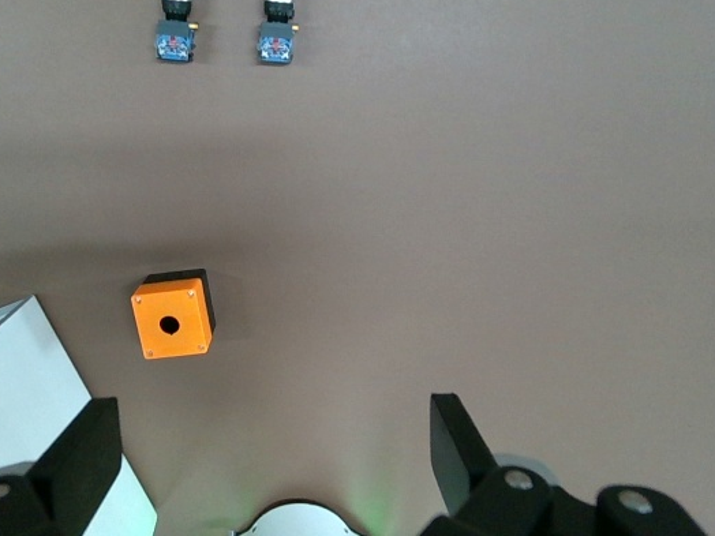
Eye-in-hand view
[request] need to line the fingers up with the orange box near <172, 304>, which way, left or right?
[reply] left
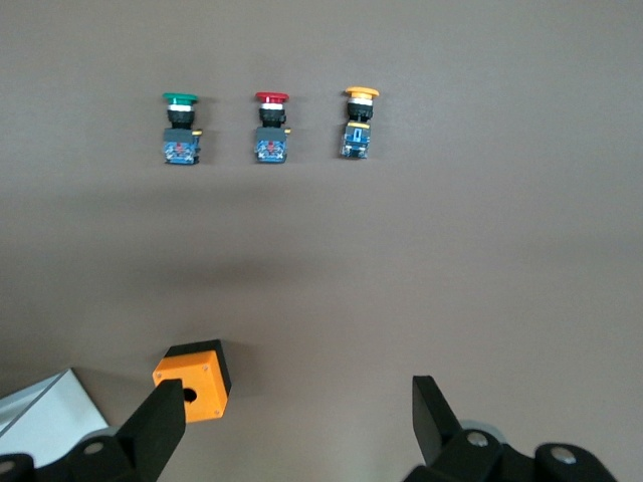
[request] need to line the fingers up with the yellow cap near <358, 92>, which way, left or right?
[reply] right
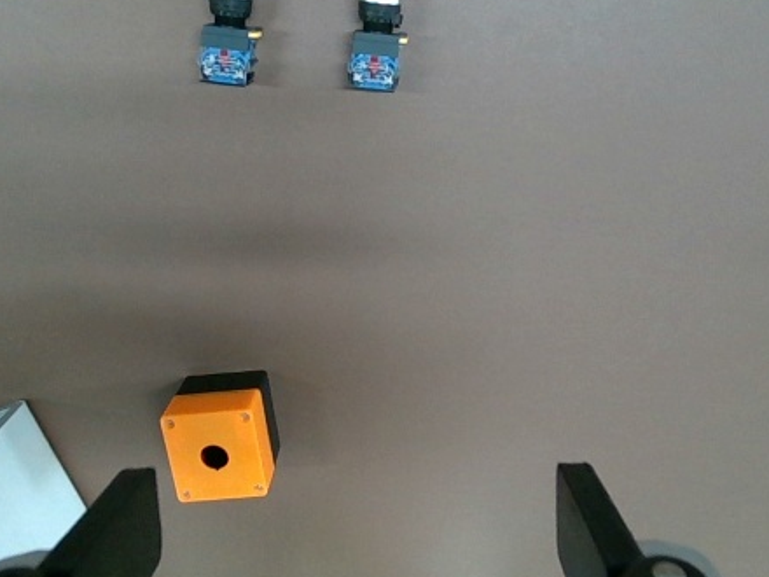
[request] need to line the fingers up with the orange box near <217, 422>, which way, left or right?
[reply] left
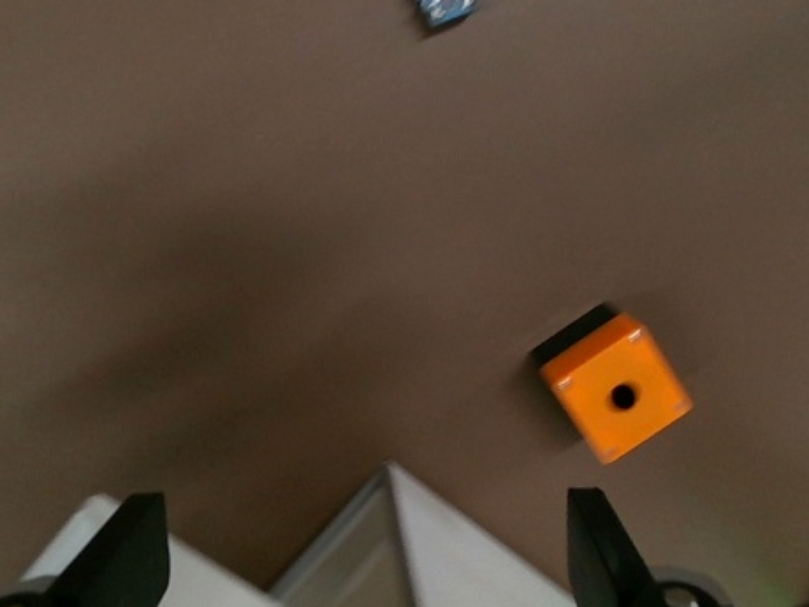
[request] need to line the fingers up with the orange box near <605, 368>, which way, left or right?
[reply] right
